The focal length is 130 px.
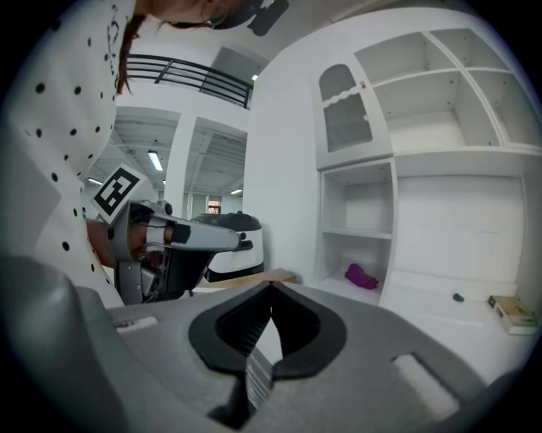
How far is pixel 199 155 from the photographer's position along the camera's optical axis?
248.7 centimetres

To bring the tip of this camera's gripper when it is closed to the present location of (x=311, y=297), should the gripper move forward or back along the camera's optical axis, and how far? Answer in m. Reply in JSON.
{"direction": "back", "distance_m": 0.030}

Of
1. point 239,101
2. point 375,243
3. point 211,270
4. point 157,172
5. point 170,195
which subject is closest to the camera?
point 375,243

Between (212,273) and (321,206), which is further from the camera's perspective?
(212,273)

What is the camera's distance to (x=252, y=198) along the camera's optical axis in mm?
1463

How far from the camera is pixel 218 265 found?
76.8 cm

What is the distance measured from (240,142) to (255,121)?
2.644 ft

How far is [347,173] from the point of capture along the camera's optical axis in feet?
1.498

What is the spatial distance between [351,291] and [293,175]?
817mm

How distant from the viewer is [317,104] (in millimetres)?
484

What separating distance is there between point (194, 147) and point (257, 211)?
228.3cm

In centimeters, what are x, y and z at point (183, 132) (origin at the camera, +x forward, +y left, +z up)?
(120.6, 108.4, 103.3)

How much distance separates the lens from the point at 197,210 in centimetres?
503.4

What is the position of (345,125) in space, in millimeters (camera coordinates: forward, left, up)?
(395, -280, 354)

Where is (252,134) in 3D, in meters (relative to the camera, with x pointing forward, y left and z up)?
(1.565, 0.269, 1.123)

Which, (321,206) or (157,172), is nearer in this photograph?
(321,206)

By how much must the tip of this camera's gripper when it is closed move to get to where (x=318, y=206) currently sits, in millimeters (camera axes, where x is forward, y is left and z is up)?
(407, -195, 96)

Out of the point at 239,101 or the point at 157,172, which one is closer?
the point at 239,101

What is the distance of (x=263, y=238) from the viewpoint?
125.4 centimetres

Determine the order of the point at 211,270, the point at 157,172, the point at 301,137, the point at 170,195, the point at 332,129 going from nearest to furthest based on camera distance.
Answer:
1. the point at 332,129
2. the point at 211,270
3. the point at 301,137
4. the point at 170,195
5. the point at 157,172

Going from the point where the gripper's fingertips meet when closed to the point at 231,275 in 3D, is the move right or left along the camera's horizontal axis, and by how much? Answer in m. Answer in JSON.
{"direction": "left", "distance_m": 0.275}

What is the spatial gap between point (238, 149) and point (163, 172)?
3003 mm

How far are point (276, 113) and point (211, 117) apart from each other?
94.7cm

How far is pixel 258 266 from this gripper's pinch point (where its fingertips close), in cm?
96.2

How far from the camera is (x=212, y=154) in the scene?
2636 mm

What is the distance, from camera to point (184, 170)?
125.5 centimetres

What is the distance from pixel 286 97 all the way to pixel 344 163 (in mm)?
1184
